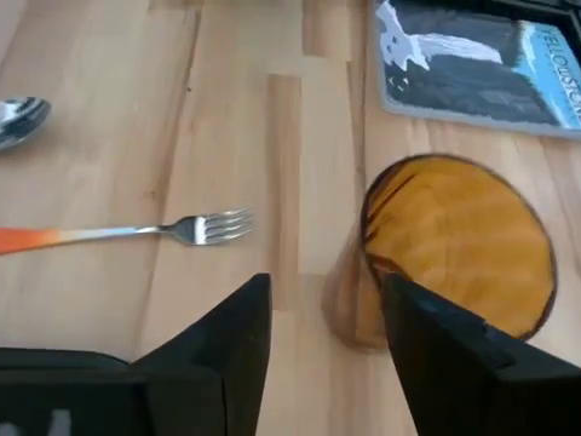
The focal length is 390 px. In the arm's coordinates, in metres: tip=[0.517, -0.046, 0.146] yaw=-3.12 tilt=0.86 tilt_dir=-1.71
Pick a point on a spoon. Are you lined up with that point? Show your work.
Spoon: at (0, 126)
Spot straight below the gripper: (267, 362)
Error right in the image ~ -0.187 m
Error up in the image ~ 0.140 m
Image right, in the arm's axes = (cos(yaw), sin(yaw)) = (cos(-3.12), sin(-3.12)) = (-1.000, -0.022)
Image up, in the arm's axes = (-sin(yaw), cos(yaw)) = (0.022, -1.000)
Move = error right * image right + error up * image up = -0.187 * (-1.000, -0.022) + 0.140 * (0.022, -1.000) = (0.190, -0.136) m
Goal = tip + move = (0.517, -0.046) + (0.190, -0.136) = (0.707, -0.182) m
Length of the move = sqrt(0.190**2 + (-0.136)**2) = 0.234 m
Lined up (within 0.02 m)? 0.234 >= 0.02, so no
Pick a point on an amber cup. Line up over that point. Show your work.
Amber cup: at (436, 199)
Spot straight below the gripper: (267, 362)
Error right in the image ~ 0.077 m
Error up in the image ~ 0.071 m
Image right, in the arm's axes = (cos(yaw), sin(yaw)) = (cos(-3.12), sin(-3.12)) = (-1.000, -0.022)
Image up, in the arm's axes = (-sin(yaw), cos(yaw)) = (0.022, -1.000)
Move = error right * image right + error up * image up = 0.077 * (-1.000, -0.022) + 0.071 * (0.022, -1.000) = (-0.075, -0.073) m
Goal = tip + move = (0.517, -0.046) + (-0.075, -0.073) = (0.442, -0.119) m
Length of the move = sqrt((-0.075)**2 + (-0.073)**2) = 0.105 m
Lined up before moving (within 0.02 m)? 0.105 >= 0.02, so no
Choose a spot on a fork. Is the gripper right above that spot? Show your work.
Fork: at (210, 229)
Spot straight below the gripper: (267, 362)
Error right in the image ~ -0.043 m
Error up in the image ~ 0.084 m
Image right, in the arm's axes = (cos(yaw), sin(yaw)) = (cos(-3.12), sin(-3.12)) = (-1.000, -0.022)
Image up, in the arm's axes = (-sin(yaw), cos(yaw)) = (0.022, -1.000)
Move = error right * image right + error up * image up = -0.043 * (-1.000, -0.022) + 0.084 * (0.022, -1.000) = (0.045, -0.083) m
Goal = tip + move = (0.517, -0.046) + (0.045, -0.083) = (0.562, -0.129) m
Length of the move = sqrt(0.045**2 + (-0.083)**2) = 0.094 m
Lined up (within 0.02 m)? 0.094 >= 0.02, so no
